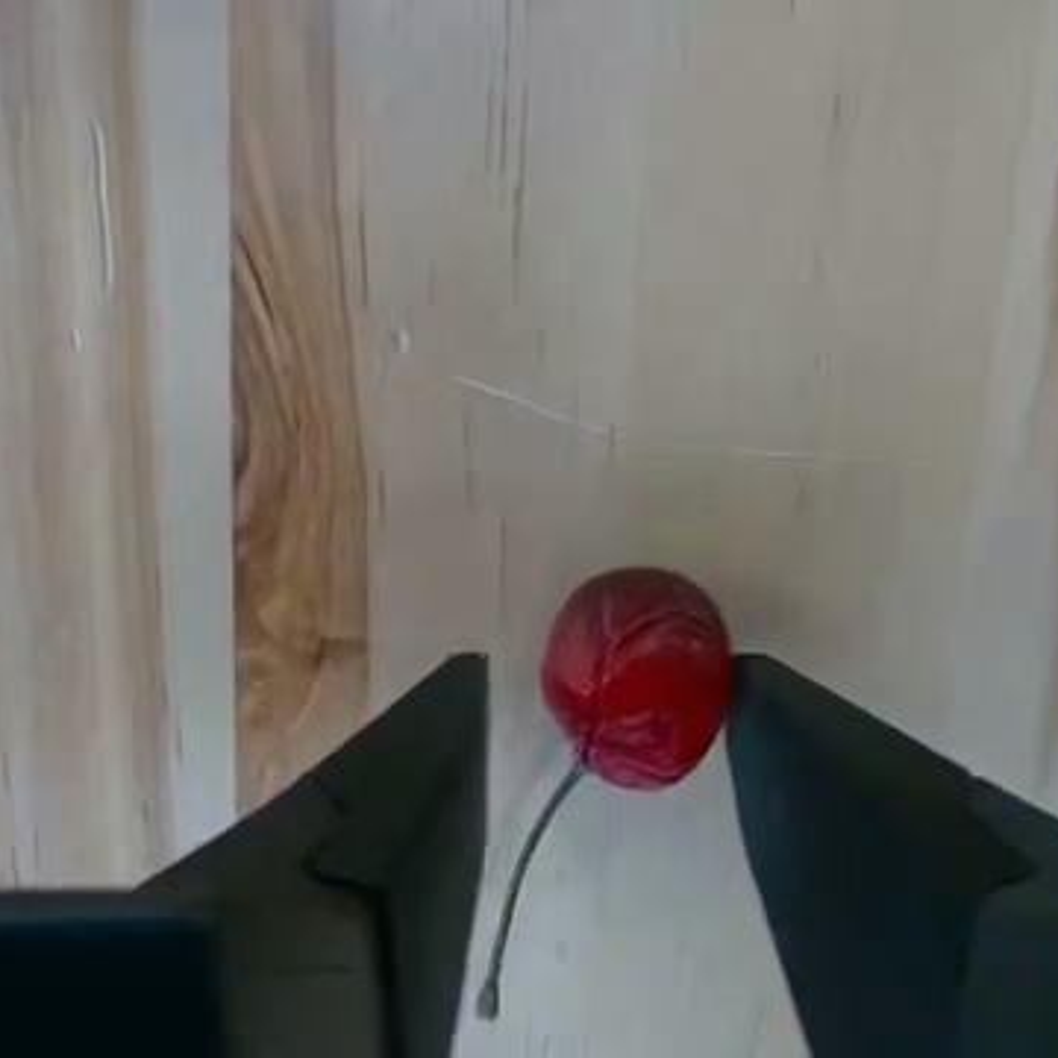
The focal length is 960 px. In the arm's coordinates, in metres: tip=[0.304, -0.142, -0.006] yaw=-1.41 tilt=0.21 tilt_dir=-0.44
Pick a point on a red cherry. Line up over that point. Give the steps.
Red cherry: pixel (639, 674)
Spot straight below the gripper: (626, 702)
Error right in the image: about 0.000 m
Error up in the image: about 0.006 m
Image right, in the arm's axes = (cos(yaw), sin(yaw)) = (cos(-1.41), sin(-1.41)) = (0.160, -0.987)
Image up, in the arm's axes = (-sin(yaw), cos(yaw)) = (0.987, 0.160)
Move = error right * image right + error up * image up = 0.000 * (0.160, -0.987) + 0.006 * (0.987, 0.160) = (0.006, 0.001) m
Goal = tip + move = (0.304, -0.142) + (0.006, 0.001) = (0.310, -0.141) m
Length of the move = sqrt(0.006^2 + 0.001^2) = 0.006 m
Already lined up (within 0.02 m)? 0.006 < 0.02, so yes
